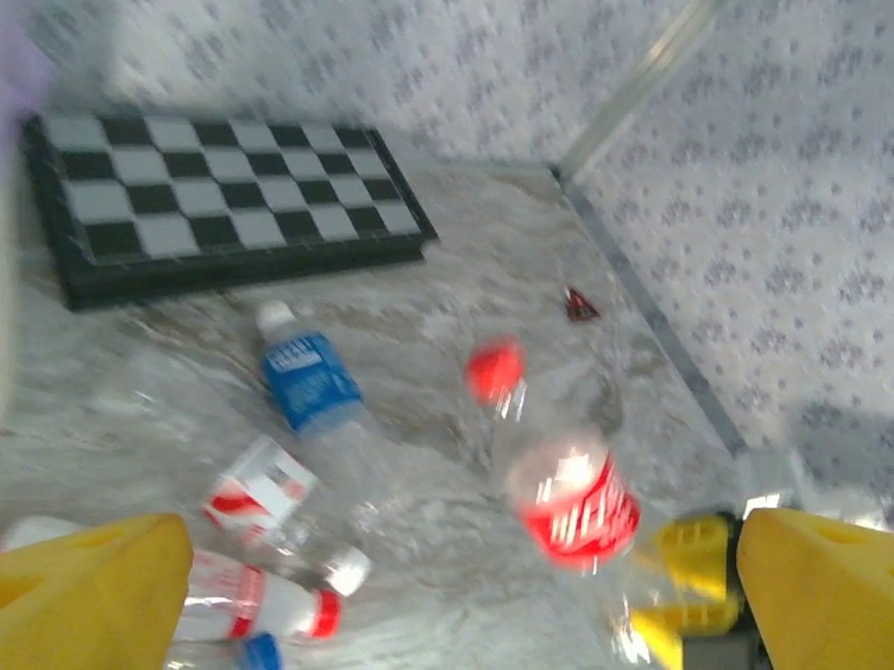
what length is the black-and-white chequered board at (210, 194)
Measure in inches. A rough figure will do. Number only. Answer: 14
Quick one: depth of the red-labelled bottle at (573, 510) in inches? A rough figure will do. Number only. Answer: 12
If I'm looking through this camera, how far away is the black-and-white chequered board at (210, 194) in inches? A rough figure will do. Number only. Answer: 20
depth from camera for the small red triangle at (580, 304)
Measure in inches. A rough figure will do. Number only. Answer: 29
